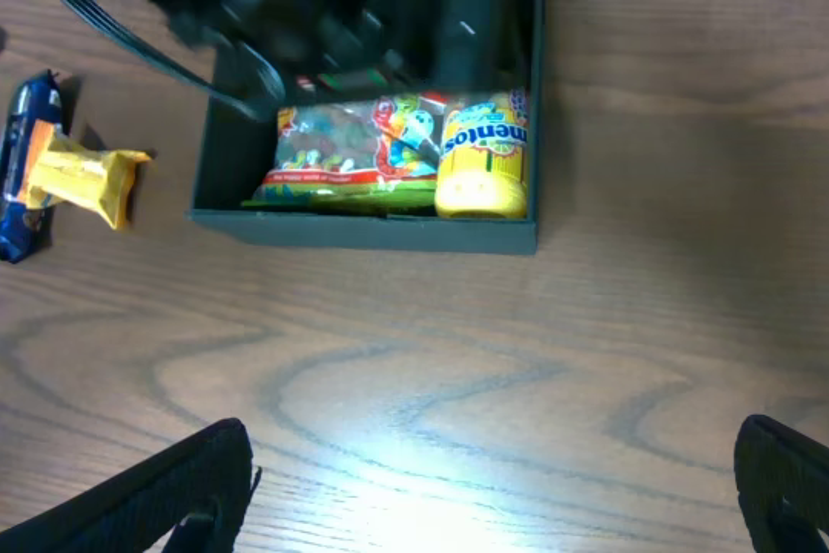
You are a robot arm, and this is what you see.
Seen from the camera, the yellow packet at (85, 177) lies at a depth of 34.6 cm.
The lateral move that lines the hand up with the yellow packet at (85, 177) is 28.3 cm to the left.
